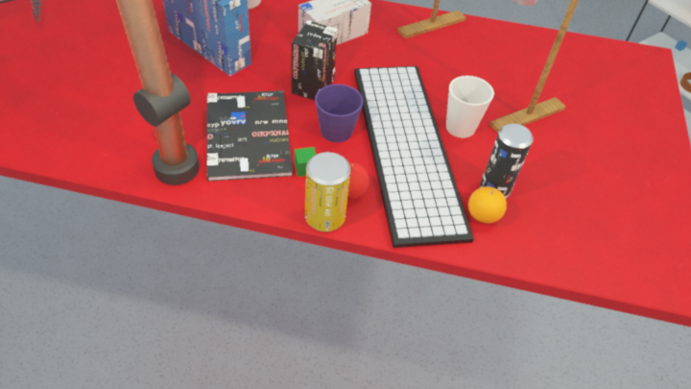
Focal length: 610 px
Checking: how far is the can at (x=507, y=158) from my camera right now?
Its depth is about 96.9 centimeters.

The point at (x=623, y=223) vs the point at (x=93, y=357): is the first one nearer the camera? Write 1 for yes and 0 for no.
1

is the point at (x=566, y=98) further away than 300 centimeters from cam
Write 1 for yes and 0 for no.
0

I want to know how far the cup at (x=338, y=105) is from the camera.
It's about 112.5 centimeters away.

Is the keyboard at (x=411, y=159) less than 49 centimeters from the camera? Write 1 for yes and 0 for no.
0

